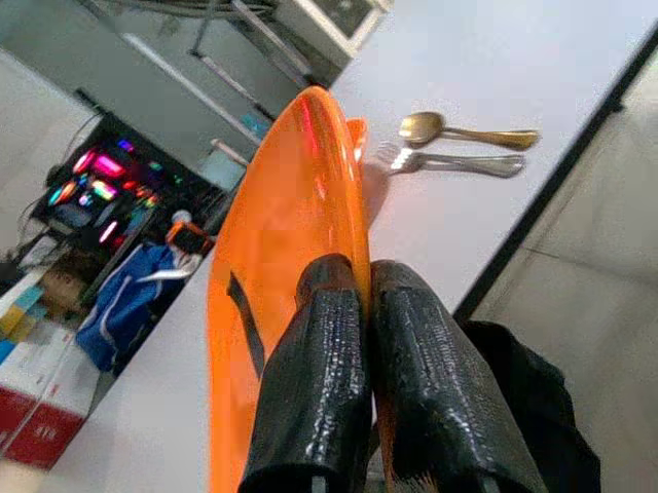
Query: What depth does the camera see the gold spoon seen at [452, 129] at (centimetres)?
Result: I'd estimate 38.0 centimetres.
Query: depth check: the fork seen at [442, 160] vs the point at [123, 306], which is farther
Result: The point at [123, 306].
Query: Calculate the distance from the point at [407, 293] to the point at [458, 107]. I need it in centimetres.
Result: I'd say 36.9 centimetres.
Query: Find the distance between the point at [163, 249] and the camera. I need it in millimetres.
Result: Looks like 1065 millimetres.
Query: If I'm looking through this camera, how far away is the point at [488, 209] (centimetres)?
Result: The depth is 29.2 centimetres.
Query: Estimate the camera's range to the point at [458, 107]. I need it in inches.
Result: That's 15.7 inches.
